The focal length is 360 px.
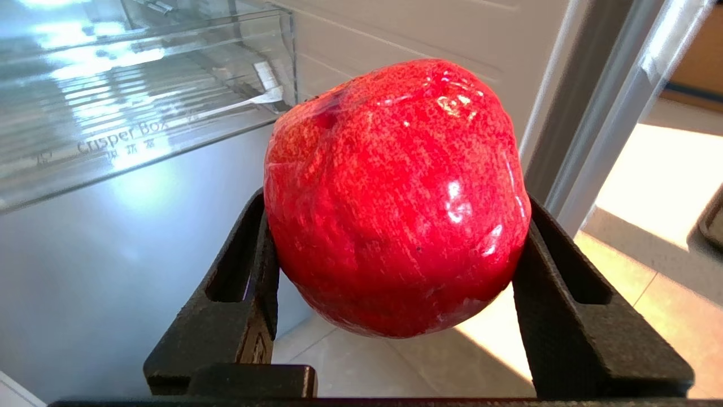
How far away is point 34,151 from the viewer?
49.4cm

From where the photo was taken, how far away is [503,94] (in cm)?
32.4

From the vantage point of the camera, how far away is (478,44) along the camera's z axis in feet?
1.063

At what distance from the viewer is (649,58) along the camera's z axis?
9.89 inches

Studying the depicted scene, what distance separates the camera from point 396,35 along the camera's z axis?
15.34 inches

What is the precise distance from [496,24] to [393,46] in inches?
4.92

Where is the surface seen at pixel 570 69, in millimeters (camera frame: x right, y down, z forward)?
(160, -103, 274)

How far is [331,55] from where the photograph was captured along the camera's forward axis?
18.87 inches

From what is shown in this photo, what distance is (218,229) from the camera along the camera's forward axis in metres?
0.764

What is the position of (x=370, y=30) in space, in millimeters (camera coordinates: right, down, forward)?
(10, -198, 415)

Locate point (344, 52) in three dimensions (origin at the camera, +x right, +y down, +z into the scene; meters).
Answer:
(-0.021, -0.192, 0.459)

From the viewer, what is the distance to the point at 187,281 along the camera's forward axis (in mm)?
778

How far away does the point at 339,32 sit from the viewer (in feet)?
1.479
